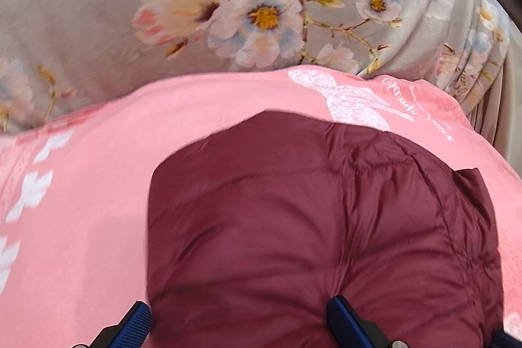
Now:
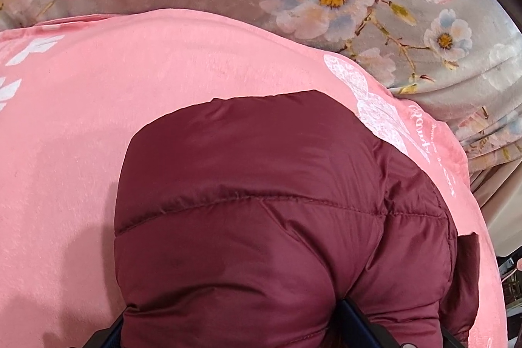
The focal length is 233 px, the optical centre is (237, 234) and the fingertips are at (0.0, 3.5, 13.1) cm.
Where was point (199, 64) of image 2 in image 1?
[185, 123]
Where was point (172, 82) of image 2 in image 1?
[170, 144]
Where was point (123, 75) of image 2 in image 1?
[132, 150]
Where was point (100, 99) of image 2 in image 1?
[121, 172]
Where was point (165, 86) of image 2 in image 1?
[165, 149]
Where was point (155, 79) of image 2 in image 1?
[156, 146]
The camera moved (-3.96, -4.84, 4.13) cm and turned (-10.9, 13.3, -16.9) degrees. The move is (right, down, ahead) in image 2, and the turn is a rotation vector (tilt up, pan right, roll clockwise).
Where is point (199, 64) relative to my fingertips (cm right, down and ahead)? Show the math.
Match in image 1: (185, 123)
Lens distortion: too large to triangulate
Estimated depth: about 21.8 cm
Right of the camera: about -4.5 cm
Down from the camera: about -20.0 cm
Offset = (right, down, depth) - fingertips = (-4.5, -20.0, 21.8) - (0.0, 3.5, 13.1) = (-4.5, -23.5, 8.7) cm
Between the fingers? no
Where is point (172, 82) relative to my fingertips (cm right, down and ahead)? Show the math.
Match in image 1: (170, 144)
Lens distortion: too large to triangulate
Estimated depth: about 20.0 cm
Right of the camera: about -6.8 cm
Down from the camera: about -16.0 cm
Offset = (right, down, depth) - fingertips = (-6.8, -16.0, 20.0) - (0.0, 3.5, 13.1) = (-6.8, -19.5, 6.9) cm
Between the fingers? no
